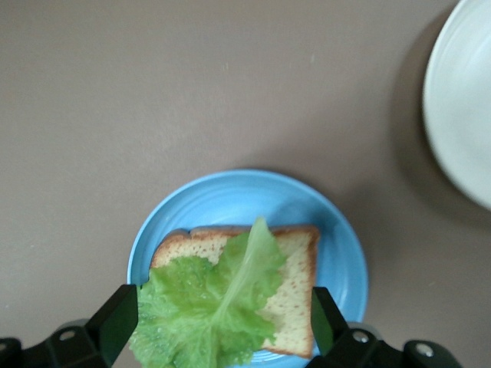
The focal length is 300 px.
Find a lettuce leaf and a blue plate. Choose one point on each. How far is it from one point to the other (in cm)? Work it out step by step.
Lettuce leaf: pixel (200, 321), depth ≈ 22.0 cm
Blue plate: pixel (232, 197), depth ≈ 24.1 cm
Gap in the image plane ≈ 9.4 cm
Depth gap = 24.1 - 22.0 = 2.1 cm
Total distance = sqrt(gap in the image plane^2 + depth gap^2) = sqrt(9.4^2 + 2.1^2) = 9.6 cm
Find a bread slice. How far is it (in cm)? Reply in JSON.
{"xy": [287, 308], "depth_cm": 23.9}
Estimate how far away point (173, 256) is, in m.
0.234
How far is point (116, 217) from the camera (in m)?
0.262
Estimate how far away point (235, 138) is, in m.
0.247
